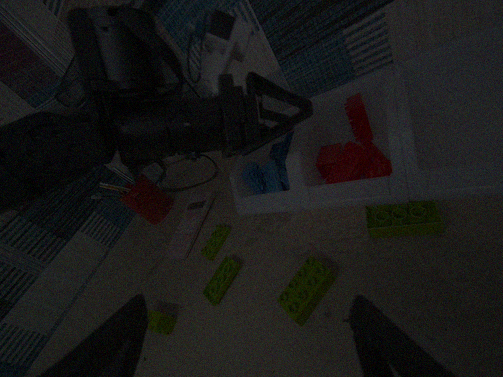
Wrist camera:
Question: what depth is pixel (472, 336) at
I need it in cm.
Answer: 16.3 cm

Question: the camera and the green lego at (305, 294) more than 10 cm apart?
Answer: yep

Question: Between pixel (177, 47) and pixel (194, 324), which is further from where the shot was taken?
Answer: pixel (177, 47)

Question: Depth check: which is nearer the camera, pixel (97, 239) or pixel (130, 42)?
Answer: pixel (130, 42)

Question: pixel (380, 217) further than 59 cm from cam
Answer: nope

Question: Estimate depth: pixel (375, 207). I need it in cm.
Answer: 24.9 cm

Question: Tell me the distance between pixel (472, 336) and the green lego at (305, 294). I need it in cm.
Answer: 12.7 cm

